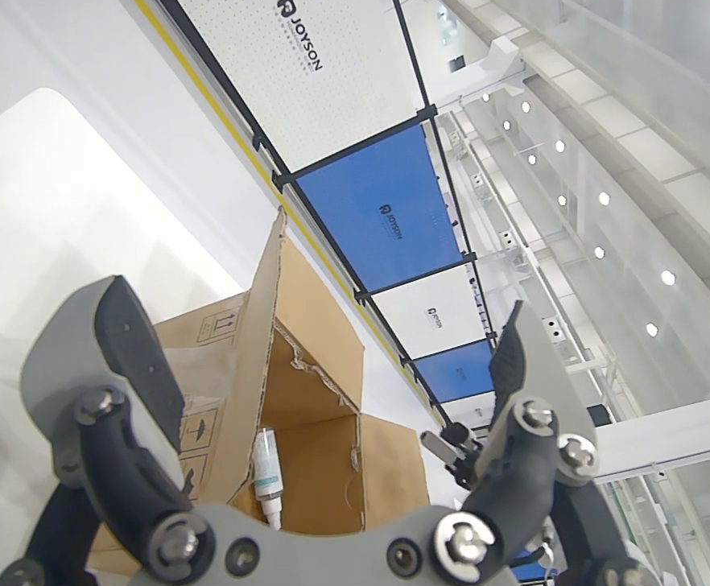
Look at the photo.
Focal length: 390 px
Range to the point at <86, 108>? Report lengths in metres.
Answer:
~1.30 metres.
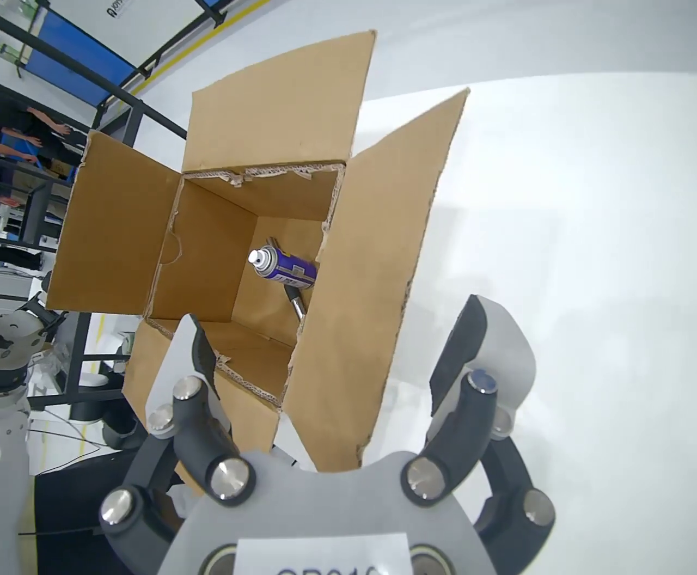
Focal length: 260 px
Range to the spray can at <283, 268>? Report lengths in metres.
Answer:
~0.36 metres.
